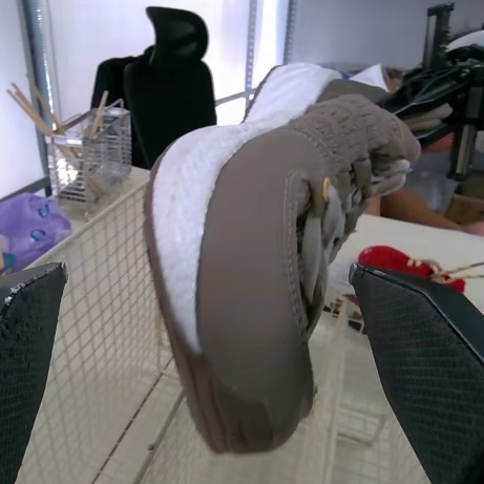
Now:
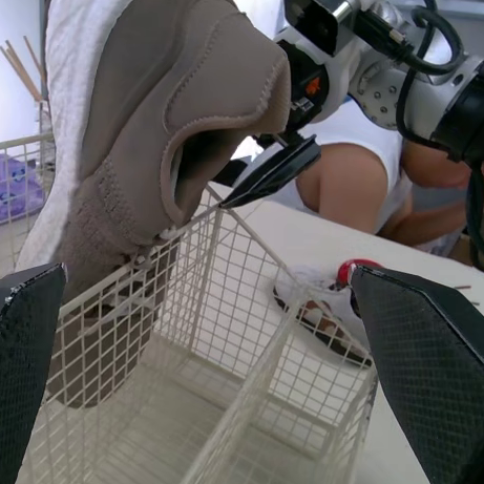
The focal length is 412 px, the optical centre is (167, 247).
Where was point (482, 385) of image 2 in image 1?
on the gripper
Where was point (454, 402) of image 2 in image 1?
on the gripper
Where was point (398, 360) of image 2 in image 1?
on the gripper
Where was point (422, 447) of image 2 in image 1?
on the gripper
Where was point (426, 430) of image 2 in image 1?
on the gripper
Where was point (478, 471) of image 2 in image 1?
on the gripper
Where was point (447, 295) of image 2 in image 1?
on the gripper
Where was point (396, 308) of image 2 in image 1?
on the gripper
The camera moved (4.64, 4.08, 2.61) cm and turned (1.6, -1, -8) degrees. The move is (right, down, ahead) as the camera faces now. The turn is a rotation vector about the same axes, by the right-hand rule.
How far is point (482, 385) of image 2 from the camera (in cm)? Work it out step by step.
Same point in image 1: it moves with the camera, so can't triangulate
Depth ≈ 5.9 cm
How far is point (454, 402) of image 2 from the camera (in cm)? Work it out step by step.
Same point in image 1: it moves with the camera, so can't triangulate
Depth ≈ 6.5 cm
